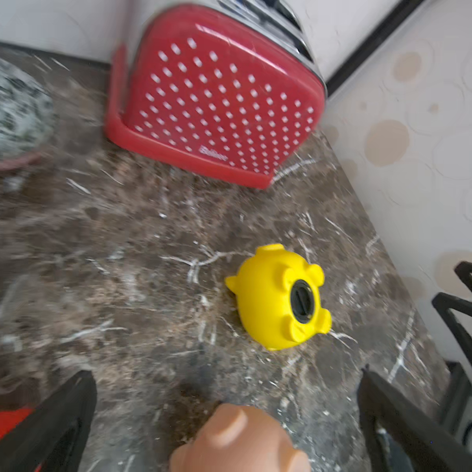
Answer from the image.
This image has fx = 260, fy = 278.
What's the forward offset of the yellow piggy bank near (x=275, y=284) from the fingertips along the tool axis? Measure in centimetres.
around 16.9 cm
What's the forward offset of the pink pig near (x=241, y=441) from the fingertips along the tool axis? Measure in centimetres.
around 5.8 cm
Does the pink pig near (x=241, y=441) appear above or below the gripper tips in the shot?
below
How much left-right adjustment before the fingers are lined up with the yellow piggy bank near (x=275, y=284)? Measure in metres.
0.053 m to the right
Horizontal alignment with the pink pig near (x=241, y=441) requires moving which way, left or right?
right
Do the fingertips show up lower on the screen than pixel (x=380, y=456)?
no
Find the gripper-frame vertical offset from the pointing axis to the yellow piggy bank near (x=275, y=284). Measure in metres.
0.083 m down
